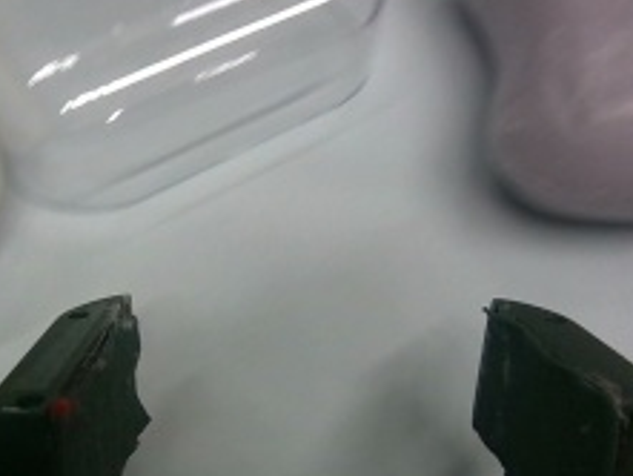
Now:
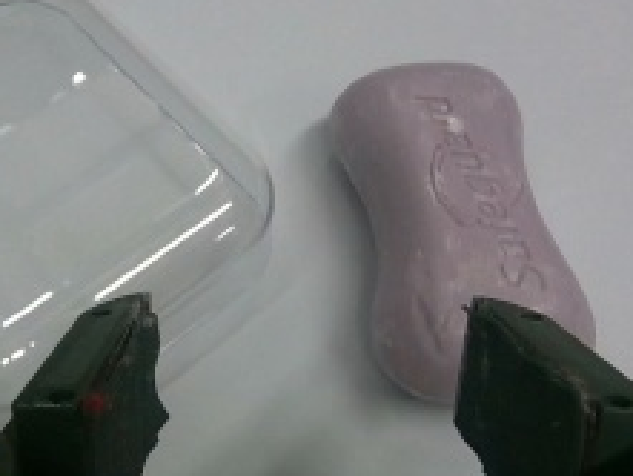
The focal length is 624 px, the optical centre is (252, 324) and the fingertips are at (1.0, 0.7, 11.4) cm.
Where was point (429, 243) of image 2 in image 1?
[573, 12]
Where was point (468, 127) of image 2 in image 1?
out of view
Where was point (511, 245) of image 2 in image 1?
out of view
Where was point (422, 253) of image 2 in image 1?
[561, 27]
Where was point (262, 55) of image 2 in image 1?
out of view
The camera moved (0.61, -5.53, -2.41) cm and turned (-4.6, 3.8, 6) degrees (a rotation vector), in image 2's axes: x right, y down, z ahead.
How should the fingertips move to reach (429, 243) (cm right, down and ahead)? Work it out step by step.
In image 1: (573, 12)
Lens distortion: small
Without the rotation = (573, 12) rotated by (4.6, -3.8, -6) degrees = (499, -73)
Parallax in y = -73 - 243 = -316 px
Pixels from centre = -73 - 324 = -397 px
Depth = (focal length × move down - pixels from centre × move ahead) / parallax = (624 × (-5.53) - (-397) × (-2.41)) / (-316) = (-3450.72 - 956.77) / (-316) = -4407.49 / (-316) = 13.9 cm
Right of the camera = (x - centre x) × depth / focal length = (429 - 252) × 13.9 / 624 = 3.9 cm
Down from the camera = (y - centre y) × depth / focal length = (243 - 324) × 13.9 / 624 = -1.8 cm
Offset = (right, down, depth) - fingertips = (3.9, -1.8, 13.9) - (1.0, 0.7, 11.4) = (2.9, -2.5, 2.5) cm
Would closing now pinch that exact spot? no
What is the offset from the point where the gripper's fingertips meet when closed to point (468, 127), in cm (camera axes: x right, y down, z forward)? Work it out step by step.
In image 1: out of view, so can't triangulate
Depth by eye ≈ 15.1 cm
Right of the camera = (x - centre x) × depth / focal length = (468 - 252) × 15.1 / 624 = 5.2 cm
Down from the camera = (y - centre y) × depth / focal length = (127 - 324) × 15.1 / 624 = -4.8 cm
Offset = (right, down, depth) - fingertips = (5.2, -4.8, 15.1) - (1.0, 0.7, 11.4) = (4.2, -5.5, 3.7) cm
Would closing now pinch that exact spot? no
